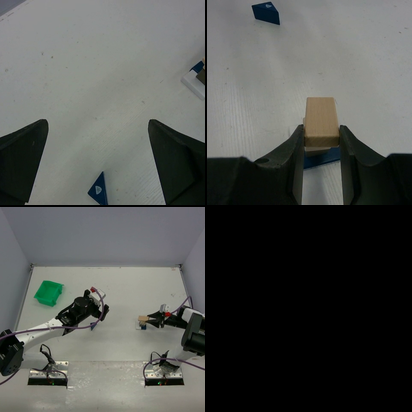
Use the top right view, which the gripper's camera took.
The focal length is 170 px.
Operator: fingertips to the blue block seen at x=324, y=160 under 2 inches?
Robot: Nope.
